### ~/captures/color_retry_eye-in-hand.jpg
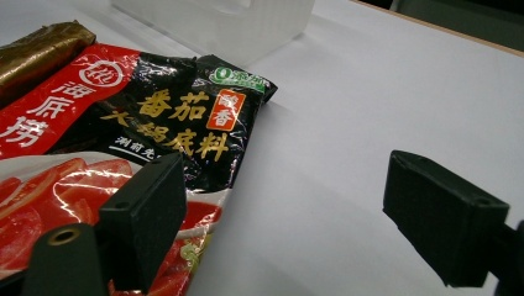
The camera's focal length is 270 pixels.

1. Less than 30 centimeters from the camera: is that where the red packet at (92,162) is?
yes
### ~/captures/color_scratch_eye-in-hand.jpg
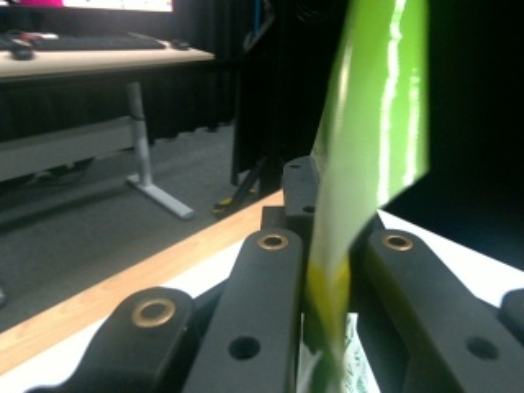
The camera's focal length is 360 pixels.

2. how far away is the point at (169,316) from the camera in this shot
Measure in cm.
5.9 centimeters
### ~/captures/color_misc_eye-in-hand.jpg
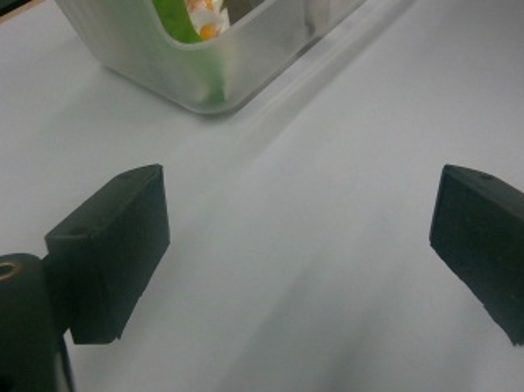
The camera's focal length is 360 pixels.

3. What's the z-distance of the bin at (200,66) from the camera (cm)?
17.3 centimeters
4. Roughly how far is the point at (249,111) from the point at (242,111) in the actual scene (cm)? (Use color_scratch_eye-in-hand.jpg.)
2.7 centimeters
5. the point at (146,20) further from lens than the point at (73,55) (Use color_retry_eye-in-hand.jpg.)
yes
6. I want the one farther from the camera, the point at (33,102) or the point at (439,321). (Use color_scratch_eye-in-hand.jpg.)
the point at (33,102)
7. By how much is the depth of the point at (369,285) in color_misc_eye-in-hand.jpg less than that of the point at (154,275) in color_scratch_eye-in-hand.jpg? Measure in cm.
32.7 centimeters
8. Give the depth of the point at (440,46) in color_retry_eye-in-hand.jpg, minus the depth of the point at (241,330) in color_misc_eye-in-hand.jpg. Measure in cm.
18.5 centimeters
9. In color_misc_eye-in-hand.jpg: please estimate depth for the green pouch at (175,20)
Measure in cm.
17.6 centimeters
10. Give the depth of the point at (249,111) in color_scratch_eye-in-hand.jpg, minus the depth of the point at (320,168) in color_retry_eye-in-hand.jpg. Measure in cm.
126.0 centimeters
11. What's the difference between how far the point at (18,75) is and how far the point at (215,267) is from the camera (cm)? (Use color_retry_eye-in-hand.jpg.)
2.8 centimeters
